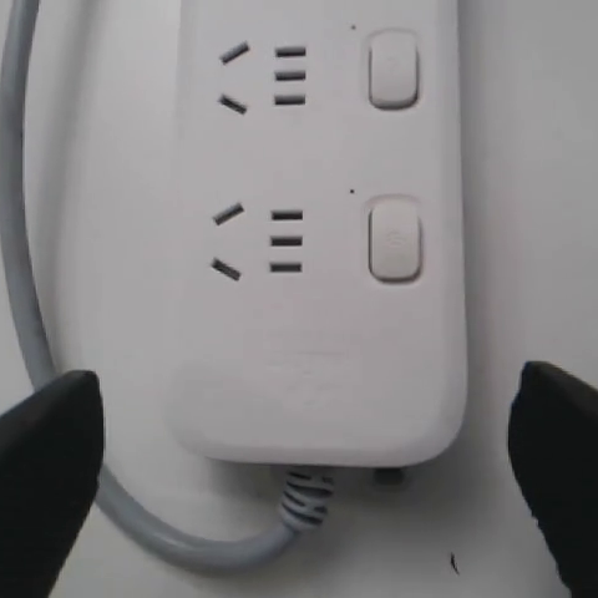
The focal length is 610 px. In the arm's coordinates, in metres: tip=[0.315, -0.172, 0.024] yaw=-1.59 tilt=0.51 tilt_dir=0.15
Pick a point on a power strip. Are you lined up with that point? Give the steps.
Power strip: pixel (322, 375)
Spot straight below the gripper: (313, 428)
Error right in the picture ≈ 0.002 m
Error up in the picture ≈ 0.011 m
Picture right, in the arm's axes = (cos(yaw), sin(yaw)) = (cos(-1.59), sin(-1.59)) = (-0.019, -1.000)
Picture up, in the arm's axes = (-sin(yaw), cos(yaw)) = (1.000, -0.019)
Move = error right × picture right + error up × picture up = 0.002 × (-0.019, -1.000) + 0.011 × (1.000, -0.019) = (0.011, -0.002) m
Goal = tip + move = (0.315, -0.172) + (0.011, -0.002) = (0.326, -0.174) m
Distance to move = √(0.011² + (-0.002)²) = 0.011 m
Lined up (within 0.02 m)? 0.011 < 0.02, so yes
